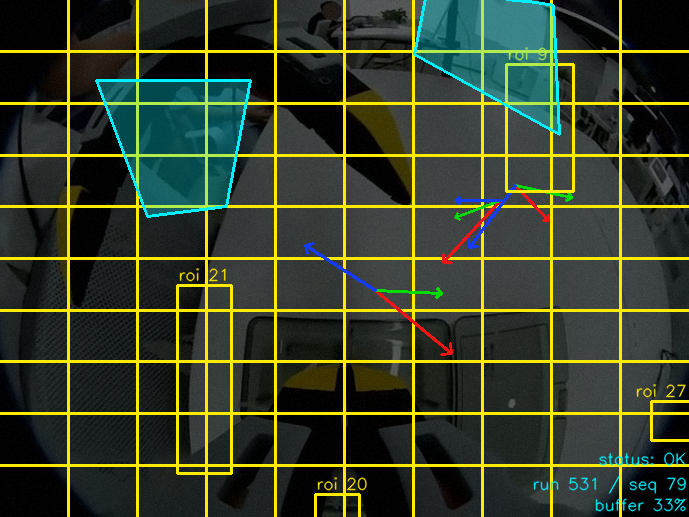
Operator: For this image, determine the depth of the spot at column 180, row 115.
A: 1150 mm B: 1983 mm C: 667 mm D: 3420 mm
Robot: C
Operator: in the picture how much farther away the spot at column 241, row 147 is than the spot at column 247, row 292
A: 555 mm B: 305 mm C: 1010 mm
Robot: A
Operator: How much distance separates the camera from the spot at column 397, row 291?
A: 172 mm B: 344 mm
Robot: A
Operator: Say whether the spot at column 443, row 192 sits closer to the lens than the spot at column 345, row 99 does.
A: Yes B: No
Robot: B
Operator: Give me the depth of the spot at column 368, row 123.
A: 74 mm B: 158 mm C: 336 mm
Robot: A
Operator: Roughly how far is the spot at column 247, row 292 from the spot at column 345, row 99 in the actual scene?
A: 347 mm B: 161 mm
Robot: B
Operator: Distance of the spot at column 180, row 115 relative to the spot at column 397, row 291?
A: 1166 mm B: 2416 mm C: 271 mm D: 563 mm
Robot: A
